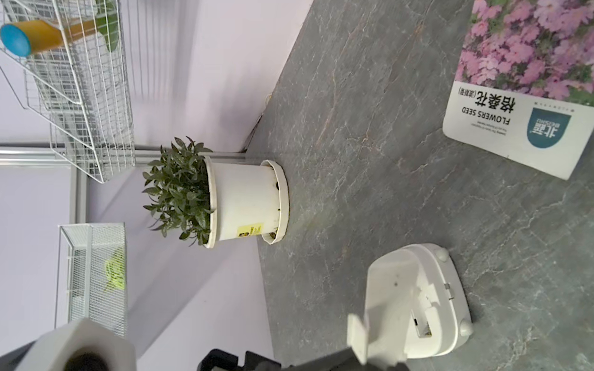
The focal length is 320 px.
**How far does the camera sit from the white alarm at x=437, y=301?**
I'd estimate 9.6 in.

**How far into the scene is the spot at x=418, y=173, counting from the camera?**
Estimated at 12.1 in.

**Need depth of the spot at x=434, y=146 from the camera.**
Approximately 11.4 in.

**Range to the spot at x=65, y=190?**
Approximately 30.9 in.

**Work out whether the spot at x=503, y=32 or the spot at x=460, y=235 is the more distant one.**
It's the spot at x=460, y=235.

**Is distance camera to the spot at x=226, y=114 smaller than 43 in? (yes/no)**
yes

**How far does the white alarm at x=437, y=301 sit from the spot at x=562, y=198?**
4.4 in

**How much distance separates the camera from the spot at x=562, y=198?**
Approximately 7.5 in.

